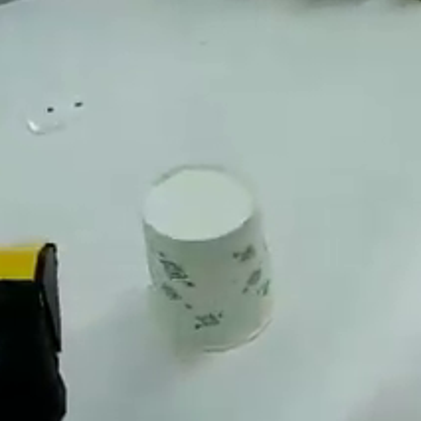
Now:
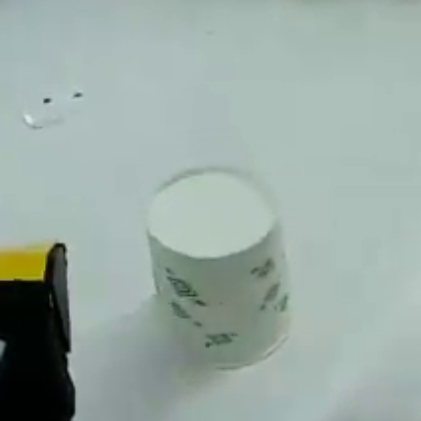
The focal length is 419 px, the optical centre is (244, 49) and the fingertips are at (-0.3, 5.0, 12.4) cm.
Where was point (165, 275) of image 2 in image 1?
[158, 259]
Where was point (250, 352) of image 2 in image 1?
[235, 335]
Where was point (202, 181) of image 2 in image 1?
[192, 176]
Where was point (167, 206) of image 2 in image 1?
[160, 197]
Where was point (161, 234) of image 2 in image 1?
[154, 221]
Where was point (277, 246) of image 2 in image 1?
[257, 233]
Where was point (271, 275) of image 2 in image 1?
[253, 261]
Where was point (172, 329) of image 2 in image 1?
[165, 312]
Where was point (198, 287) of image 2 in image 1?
[188, 270]
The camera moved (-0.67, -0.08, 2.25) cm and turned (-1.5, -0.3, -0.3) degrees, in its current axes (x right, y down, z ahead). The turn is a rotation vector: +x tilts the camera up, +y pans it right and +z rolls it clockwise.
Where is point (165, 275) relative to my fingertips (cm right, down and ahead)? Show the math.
Same point in image 1: (158, 259)
Lens distortion: too large to triangulate
Depth by eye ≈ 14.5 cm
Right of the camera ≈ -3.1 cm
Down from the camera ≈ 8.9 cm
Offset = (right, down, depth) − fingertips = (-3.1, 8.9, 14.5) − (-0.3, 5.0, 12.4) = (-2.8, 3.9, 2.1) cm
Between the fingers? no
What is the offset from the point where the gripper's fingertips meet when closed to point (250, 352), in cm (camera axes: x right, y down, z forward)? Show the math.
Same point in image 1: (235, 335)
Lens distortion: too large to triangulate
Depth by eye ≈ 15.9 cm
Right of the camera ≈ 0.2 cm
Down from the camera ≈ 14.3 cm
Offset = (right, down, depth) − fingertips = (0.2, 14.3, 15.9) − (-0.3, 5.0, 12.4) = (0.5, 9.3, 3.5) cm
Between the fingers? no
